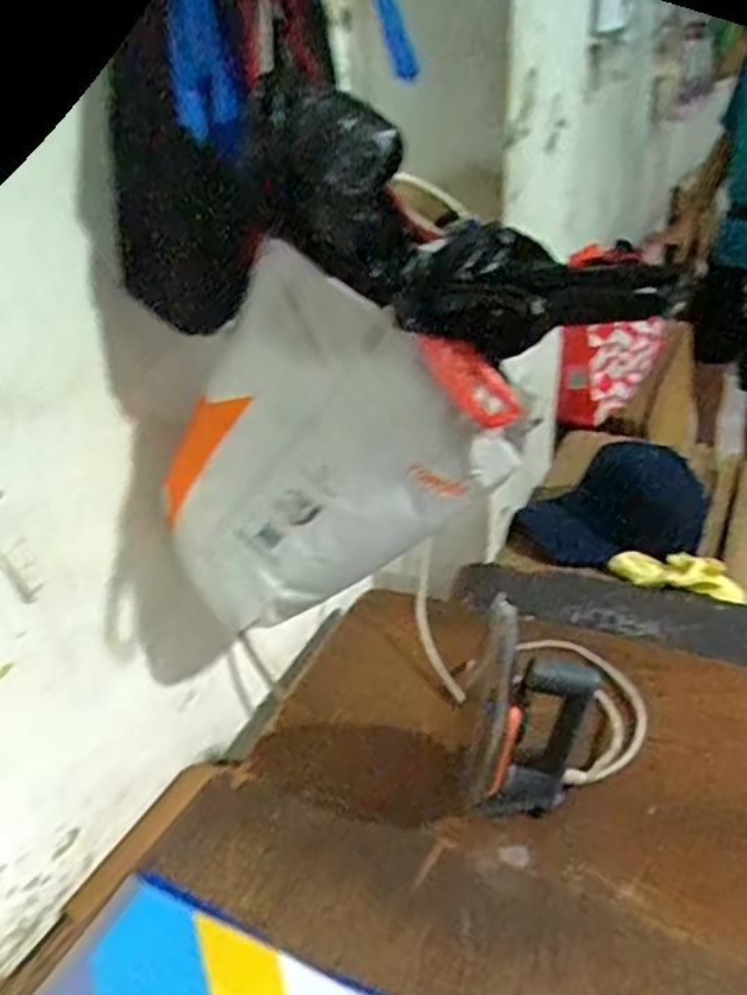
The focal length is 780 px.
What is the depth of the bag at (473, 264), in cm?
49.7
